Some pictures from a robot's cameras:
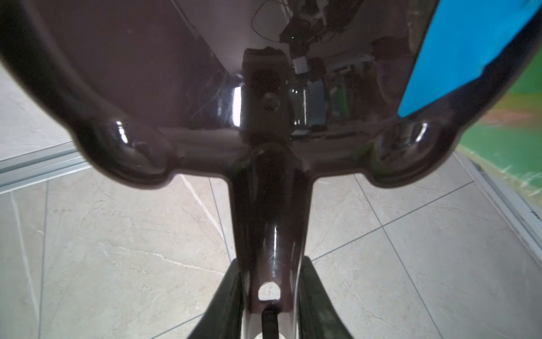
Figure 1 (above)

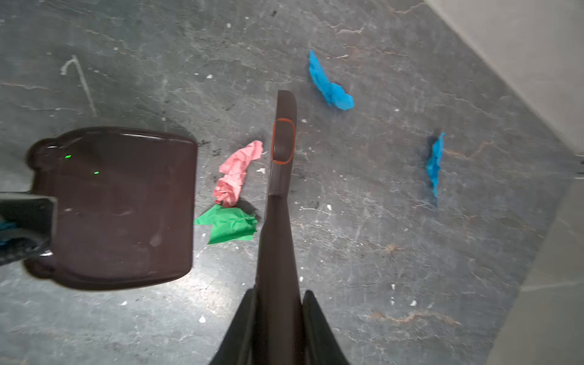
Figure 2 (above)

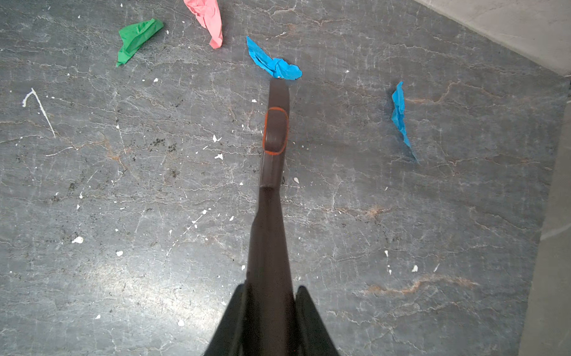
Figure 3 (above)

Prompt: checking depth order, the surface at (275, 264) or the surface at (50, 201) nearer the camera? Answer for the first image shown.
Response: the surface at (275, 264)

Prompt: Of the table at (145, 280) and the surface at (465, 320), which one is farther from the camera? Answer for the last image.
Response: the surface at (465, 320)

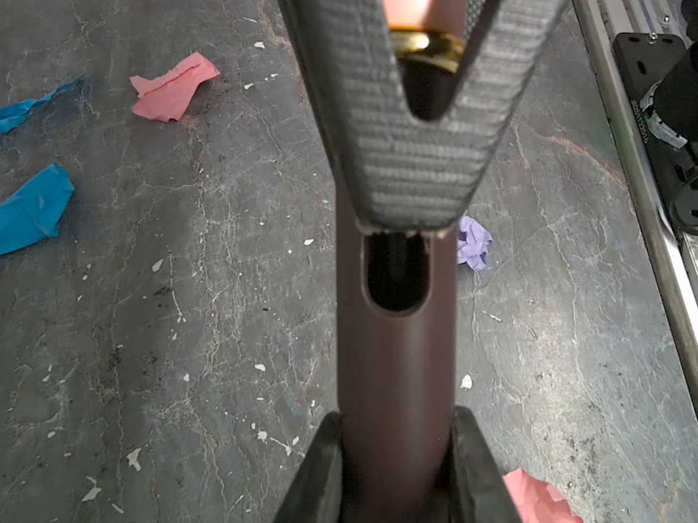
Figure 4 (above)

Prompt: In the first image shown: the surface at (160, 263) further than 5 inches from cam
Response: yes

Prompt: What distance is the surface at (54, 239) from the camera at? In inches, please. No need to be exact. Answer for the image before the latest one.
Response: 10 inches

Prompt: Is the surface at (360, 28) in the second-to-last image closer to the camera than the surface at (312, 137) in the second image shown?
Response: no

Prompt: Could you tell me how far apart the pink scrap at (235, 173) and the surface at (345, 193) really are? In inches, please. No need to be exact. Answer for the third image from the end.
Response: 6 inches

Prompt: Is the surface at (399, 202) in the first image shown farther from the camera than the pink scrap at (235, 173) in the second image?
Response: yes

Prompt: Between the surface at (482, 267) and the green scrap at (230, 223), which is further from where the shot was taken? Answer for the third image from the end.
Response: the surface at (482, 267)

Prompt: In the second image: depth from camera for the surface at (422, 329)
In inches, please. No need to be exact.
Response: 13 inches

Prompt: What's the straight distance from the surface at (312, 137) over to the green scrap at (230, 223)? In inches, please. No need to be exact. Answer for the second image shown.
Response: 6 inches

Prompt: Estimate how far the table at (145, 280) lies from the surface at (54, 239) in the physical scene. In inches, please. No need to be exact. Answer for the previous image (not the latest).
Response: 5 inches

